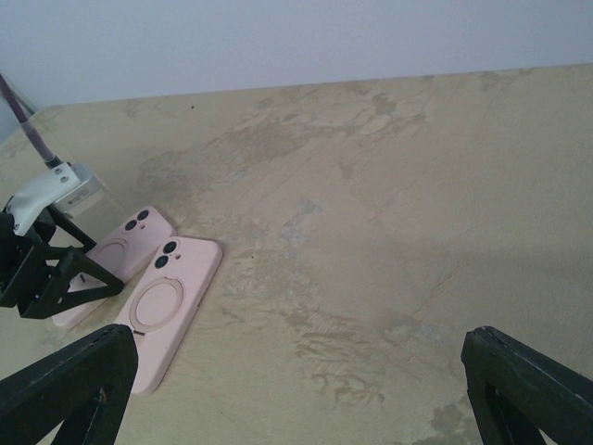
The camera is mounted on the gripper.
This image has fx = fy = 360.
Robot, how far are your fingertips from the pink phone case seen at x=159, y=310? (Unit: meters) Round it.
0.28
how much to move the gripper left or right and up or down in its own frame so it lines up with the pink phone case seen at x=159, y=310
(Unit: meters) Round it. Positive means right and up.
(-0.13, -0.15)
